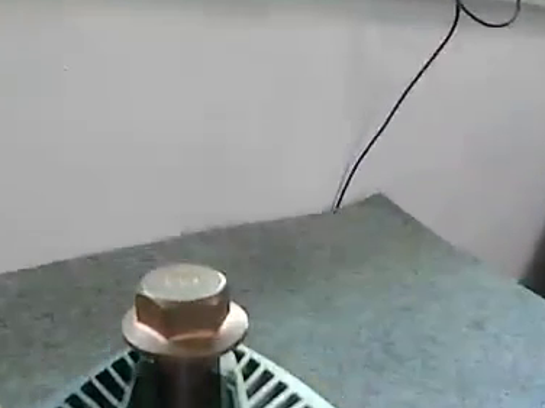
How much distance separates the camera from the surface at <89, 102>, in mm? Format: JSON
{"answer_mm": 469}
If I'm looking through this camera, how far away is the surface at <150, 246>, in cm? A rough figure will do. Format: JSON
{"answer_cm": 53}
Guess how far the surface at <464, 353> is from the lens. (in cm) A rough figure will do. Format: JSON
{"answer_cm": 52}
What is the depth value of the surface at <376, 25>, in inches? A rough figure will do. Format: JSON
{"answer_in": 25}
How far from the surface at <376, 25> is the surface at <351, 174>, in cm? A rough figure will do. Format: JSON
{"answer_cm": 15}
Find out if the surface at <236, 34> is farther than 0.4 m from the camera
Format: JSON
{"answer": true}
